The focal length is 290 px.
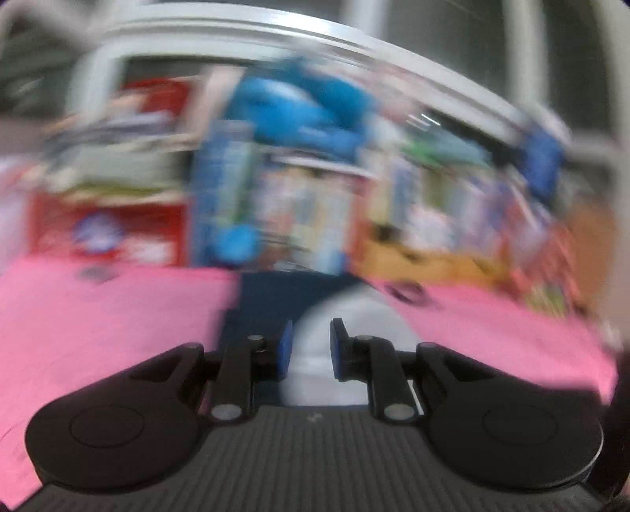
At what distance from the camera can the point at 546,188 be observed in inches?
26.39

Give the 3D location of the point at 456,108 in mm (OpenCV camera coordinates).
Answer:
(438, -456, 754)

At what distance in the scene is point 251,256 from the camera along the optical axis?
1.692 feet

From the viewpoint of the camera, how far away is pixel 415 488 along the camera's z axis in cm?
3.8

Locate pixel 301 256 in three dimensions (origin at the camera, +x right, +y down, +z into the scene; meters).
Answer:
(-0.025, 0.000, 0.600)

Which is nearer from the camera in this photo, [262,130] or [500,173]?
[262,130]

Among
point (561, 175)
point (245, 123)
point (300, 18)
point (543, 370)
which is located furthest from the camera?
point (561, 175)

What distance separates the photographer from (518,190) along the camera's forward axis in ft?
2.109

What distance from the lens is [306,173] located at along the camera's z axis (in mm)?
571

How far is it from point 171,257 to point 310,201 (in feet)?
0.963

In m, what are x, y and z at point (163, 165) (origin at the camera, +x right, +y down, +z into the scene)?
(-0.233, -0.142, 0.400)

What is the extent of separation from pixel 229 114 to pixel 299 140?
0.146 meters

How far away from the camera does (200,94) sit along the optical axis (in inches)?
16.96

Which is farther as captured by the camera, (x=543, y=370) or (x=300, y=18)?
(x=300, y=18)

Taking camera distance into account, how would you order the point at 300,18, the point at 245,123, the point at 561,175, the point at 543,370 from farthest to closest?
1. the point at 561,175
2. the point at 300,18
3. the point at 245,123
4. the point at 543,370

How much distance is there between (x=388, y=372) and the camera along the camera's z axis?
7.8 cm

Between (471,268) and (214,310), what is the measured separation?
625 millimetres

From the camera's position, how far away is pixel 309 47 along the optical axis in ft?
1.470

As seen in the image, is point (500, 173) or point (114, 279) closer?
point (114, 279)

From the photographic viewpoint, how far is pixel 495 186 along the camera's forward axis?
2.277 feet

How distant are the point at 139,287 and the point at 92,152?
0.246 meters

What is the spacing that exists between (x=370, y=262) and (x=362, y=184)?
0.163m

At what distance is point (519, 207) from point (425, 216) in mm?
313
